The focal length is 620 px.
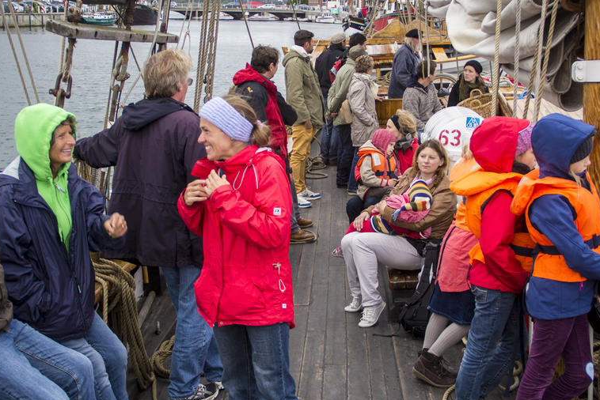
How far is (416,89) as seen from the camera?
6495 mm

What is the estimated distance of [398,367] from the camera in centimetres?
335

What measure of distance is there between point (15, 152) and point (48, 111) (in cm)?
1588

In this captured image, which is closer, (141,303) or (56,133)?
(56,133)

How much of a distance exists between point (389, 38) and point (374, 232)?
10893 mm

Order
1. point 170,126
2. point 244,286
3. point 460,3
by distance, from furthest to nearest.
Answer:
1. point 460,3
2. point 170,126
3. point 244,286

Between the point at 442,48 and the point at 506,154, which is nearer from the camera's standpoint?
the point at 506,154

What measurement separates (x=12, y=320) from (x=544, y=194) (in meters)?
1.87

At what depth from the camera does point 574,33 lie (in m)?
2.88

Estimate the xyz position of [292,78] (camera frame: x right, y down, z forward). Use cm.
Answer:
(-7, -119, 610)

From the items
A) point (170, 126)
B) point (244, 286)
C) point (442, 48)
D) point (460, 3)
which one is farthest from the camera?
point (442, 48)

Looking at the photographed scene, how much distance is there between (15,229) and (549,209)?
6.00ft

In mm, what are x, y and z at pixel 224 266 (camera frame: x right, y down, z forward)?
(-261, 231, 2153)

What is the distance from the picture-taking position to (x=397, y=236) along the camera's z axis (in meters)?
3.78

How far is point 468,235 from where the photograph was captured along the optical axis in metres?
2.86

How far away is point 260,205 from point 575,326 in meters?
1.27

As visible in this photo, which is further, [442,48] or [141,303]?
[442,48]

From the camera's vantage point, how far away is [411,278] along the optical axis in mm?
3823

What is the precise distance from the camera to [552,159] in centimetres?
215

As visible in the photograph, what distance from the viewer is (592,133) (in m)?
2.11

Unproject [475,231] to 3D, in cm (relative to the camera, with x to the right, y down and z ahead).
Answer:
(73, 13, 258)

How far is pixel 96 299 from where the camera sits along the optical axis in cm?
289

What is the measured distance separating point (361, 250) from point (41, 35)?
61610 millimetres
